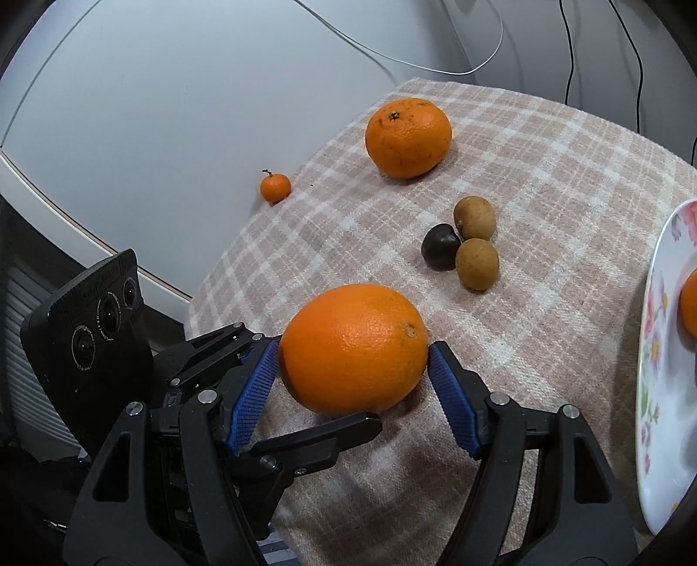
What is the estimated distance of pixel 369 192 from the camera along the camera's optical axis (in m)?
0.222

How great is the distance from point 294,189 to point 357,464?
28.2cm

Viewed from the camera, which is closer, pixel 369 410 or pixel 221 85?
pixel 369 410

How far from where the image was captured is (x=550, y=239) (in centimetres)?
12.4

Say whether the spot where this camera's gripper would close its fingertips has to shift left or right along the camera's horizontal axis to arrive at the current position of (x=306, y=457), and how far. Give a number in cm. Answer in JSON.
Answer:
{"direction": "left", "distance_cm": 1.8}

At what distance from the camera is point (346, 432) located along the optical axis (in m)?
0.093

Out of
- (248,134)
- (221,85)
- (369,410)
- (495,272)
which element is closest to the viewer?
(369,410)

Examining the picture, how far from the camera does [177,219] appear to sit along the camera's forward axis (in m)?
0.277

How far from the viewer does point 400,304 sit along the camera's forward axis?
0.355 feet

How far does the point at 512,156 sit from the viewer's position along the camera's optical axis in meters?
0.162

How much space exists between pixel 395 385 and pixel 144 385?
0.133 meters

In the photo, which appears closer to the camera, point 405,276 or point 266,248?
point 405,276

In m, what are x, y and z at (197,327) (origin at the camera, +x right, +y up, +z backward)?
(-0.175, -0.060, -0.269)

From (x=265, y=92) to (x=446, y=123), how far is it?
8.45 inches

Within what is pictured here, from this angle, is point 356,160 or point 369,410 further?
point 356,160

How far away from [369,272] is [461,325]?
2.83 inches

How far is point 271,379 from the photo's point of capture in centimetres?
10.2

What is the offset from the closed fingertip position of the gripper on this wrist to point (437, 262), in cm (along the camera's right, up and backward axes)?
(5.0, 4.4, -2.1)

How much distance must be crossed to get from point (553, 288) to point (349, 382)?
0.374ft

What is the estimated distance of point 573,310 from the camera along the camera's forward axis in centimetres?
10.1

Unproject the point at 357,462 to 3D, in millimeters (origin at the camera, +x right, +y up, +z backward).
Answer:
(4, -100, -118)

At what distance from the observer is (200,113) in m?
0.226

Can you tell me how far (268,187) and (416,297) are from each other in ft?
0.724

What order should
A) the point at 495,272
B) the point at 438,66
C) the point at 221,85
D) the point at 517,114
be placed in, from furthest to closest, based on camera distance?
the point at 438,66
the point at 221,85
the point at 517,114
the point at 495,272

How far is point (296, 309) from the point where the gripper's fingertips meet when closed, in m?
0.080

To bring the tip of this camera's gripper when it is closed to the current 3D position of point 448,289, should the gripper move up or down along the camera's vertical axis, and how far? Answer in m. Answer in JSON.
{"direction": "up", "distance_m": 0.028}

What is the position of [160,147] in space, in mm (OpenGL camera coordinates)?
(-214, 144, -221)
